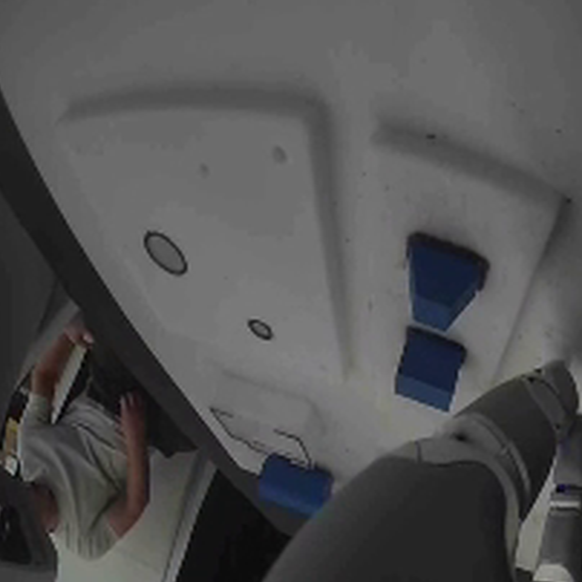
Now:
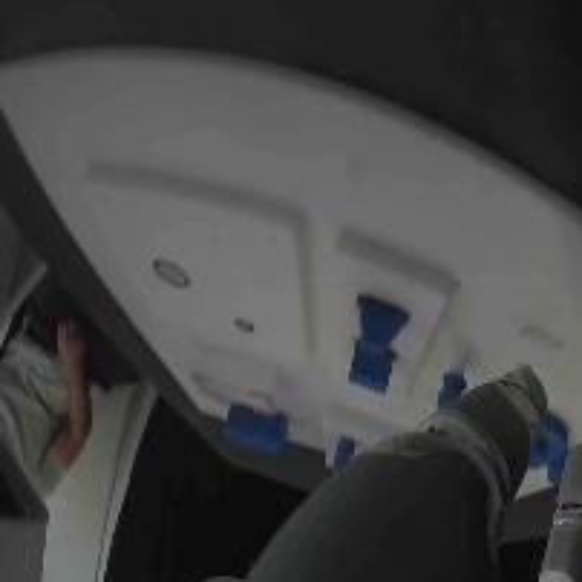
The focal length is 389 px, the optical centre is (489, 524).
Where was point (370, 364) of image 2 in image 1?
[425, 361]
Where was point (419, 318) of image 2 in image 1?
[501, 273]
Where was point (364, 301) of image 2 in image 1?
[417, 245]
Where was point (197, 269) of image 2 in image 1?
[192, 239]
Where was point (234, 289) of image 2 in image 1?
[238, 262]
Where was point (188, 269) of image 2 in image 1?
[182, 243]
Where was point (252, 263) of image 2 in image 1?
[254, 207]
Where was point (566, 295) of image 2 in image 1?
out of view
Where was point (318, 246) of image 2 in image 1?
[347, 166]
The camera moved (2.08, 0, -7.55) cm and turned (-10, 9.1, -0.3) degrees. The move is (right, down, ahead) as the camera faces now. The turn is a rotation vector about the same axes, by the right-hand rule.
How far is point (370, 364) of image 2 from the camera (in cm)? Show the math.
In image 1: (425, 361)
Lens distortion: too large to triangulate
Estimated depth ≈ 18.8 cm
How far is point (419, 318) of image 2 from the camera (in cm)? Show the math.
In image 1: (501, 273)
Lens distortion: too large to triangulate
Estimated depth ≈ 16.3 cm
